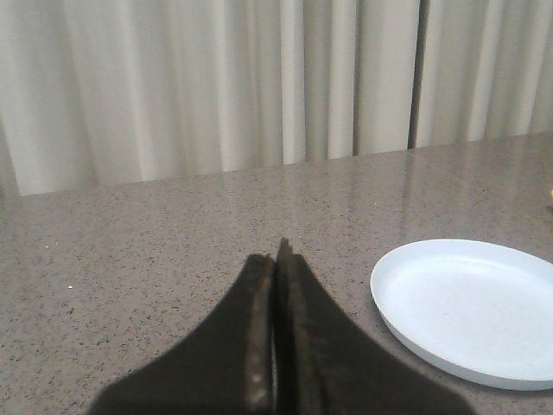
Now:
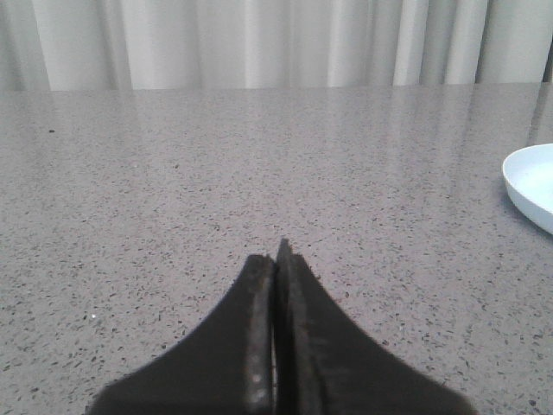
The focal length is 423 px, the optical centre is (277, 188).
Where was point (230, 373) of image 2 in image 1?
on the gripper
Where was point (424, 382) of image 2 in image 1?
on the gripper
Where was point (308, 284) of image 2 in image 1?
on the gripper
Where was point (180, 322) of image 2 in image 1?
out of view
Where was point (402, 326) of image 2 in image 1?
out of view
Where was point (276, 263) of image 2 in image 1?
on the gripper
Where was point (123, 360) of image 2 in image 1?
out of view
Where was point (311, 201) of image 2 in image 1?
hidden
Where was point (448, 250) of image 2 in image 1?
hidden
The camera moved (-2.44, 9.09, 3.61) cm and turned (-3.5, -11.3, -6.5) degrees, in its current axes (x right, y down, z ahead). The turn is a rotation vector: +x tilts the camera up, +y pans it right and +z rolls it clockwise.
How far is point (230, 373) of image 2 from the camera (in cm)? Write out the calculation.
Same point in image 1: it moves with the camera, so can't triangulate
Depth by eye ≈ 6.3 cm
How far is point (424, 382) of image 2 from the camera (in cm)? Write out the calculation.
Same point in image 1: it moves with the camera, so can't triangulate
Depth by eye ≈ 6.4 cm
